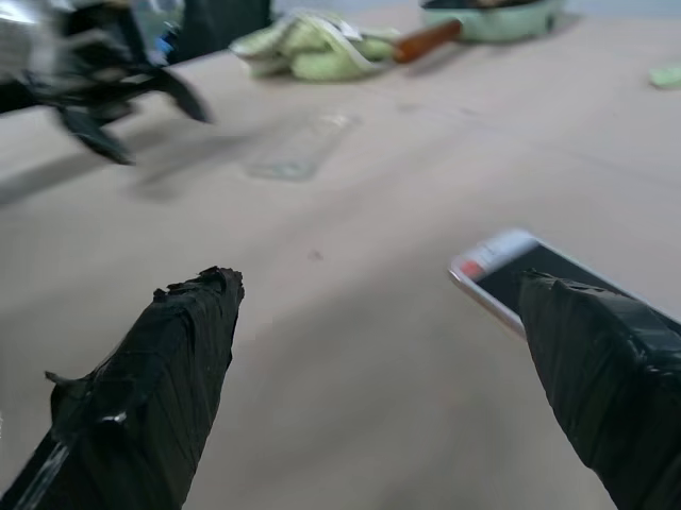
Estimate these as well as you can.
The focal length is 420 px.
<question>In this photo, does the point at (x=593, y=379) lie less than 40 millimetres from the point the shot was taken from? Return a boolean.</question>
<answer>false</answer>
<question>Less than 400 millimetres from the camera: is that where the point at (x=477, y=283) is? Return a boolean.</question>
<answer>true</answer>
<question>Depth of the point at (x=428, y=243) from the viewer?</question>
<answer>It's roughly 244 millimetres from the lens.</answer>
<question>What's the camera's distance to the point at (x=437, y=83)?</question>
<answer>The camera is 438 millimetres from the point at (x=437, y=83).</answer>
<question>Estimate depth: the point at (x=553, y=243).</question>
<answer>Its depth is about 229 millimetres.</answer>
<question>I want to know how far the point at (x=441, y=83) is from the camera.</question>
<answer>That's 437 millimetres.</answer>
